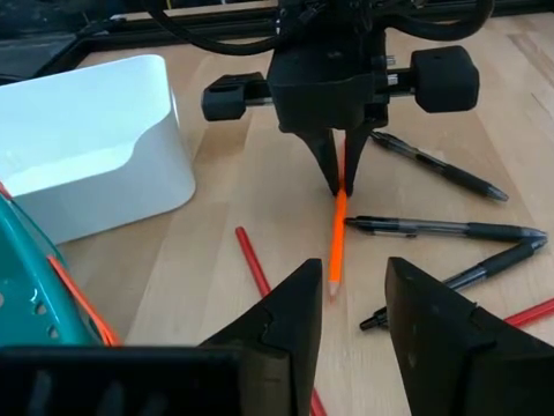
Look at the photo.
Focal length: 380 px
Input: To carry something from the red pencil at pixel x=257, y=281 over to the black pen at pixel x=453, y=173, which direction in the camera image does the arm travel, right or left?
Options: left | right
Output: right
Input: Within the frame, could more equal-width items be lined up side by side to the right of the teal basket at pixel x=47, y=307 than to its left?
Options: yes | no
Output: yes
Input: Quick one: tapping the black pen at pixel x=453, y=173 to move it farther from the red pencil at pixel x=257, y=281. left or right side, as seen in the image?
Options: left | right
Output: left
